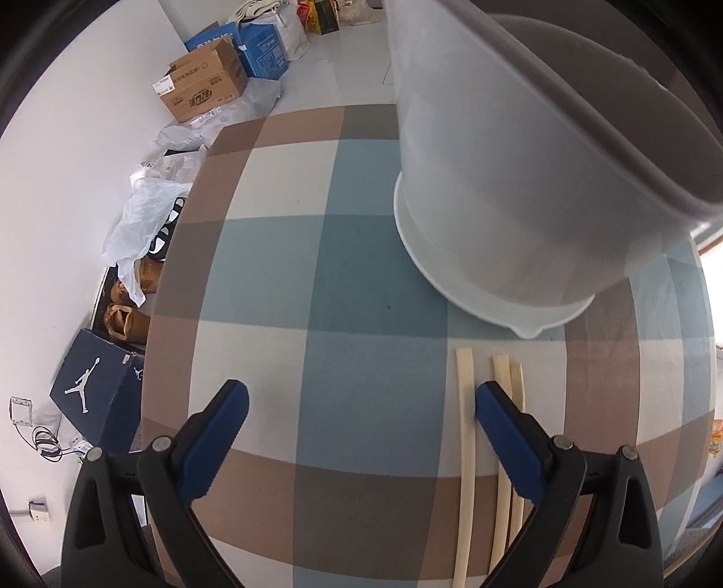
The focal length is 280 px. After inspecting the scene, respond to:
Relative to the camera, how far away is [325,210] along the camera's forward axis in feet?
0.470

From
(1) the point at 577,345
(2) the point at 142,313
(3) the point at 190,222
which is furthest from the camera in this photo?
(2) the point at 142,313

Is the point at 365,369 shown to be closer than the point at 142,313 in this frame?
Yes

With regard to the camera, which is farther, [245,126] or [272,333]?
[245,126]

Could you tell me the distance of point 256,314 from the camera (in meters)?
0.131

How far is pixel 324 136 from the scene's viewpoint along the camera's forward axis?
161 mm

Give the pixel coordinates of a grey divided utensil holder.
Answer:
[520,190]

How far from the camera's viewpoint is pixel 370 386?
0.117 metres

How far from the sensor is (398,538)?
9.5 centimetres

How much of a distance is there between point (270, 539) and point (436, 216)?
16.0cm

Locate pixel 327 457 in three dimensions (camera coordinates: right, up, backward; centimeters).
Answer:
(-1.5, -6.6, -11.0)

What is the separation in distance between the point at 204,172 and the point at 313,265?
12.7 cm

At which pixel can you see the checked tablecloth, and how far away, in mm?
(316, 281), 132 mm

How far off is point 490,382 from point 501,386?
1.2 cm

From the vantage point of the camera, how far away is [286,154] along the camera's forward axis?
160 millimetres

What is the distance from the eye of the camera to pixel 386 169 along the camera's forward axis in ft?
0.483

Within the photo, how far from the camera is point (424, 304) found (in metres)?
0.124

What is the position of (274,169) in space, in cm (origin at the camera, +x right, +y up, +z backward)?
(-5.5, 8.9, -15.7)

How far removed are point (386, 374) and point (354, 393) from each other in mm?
16

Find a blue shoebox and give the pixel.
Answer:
(95, 393)
